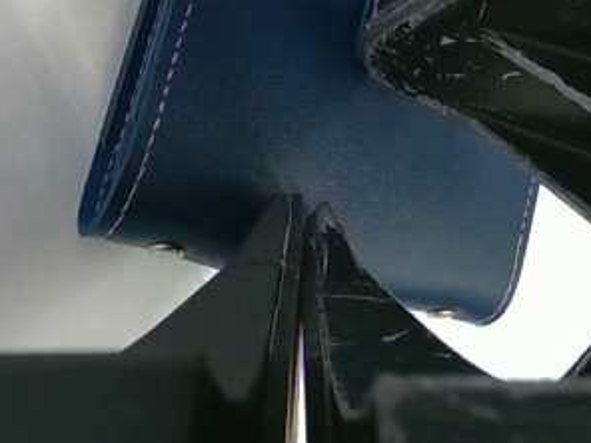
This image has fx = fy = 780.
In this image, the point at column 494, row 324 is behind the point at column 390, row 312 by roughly 12cm.
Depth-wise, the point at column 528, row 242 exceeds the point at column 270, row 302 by 12cm.
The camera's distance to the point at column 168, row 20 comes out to 14cm.
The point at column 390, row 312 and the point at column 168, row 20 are 7cm apart.
